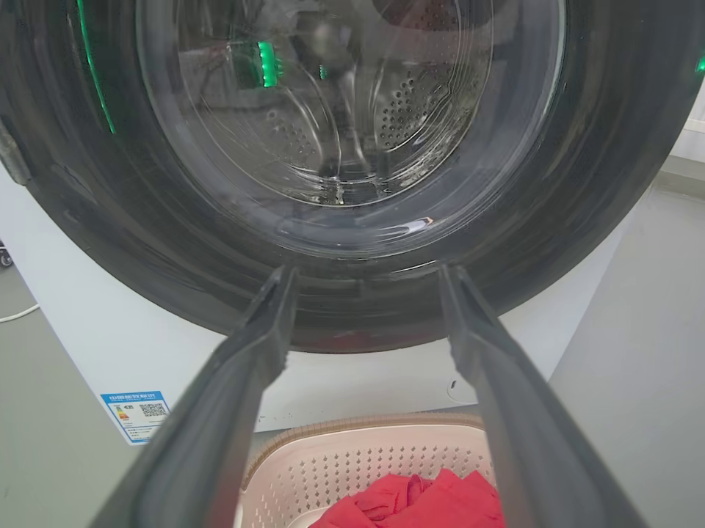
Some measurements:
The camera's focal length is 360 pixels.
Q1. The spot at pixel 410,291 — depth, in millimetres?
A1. 337 millimetres

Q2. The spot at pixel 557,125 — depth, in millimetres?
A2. 275 millimetres

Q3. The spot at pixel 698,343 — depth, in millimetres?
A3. 664 millimetres

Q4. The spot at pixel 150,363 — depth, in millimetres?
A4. 406 millimetres

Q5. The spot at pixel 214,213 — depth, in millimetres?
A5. 315 millimetres

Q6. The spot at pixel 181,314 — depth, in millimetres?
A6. 327 millimetres

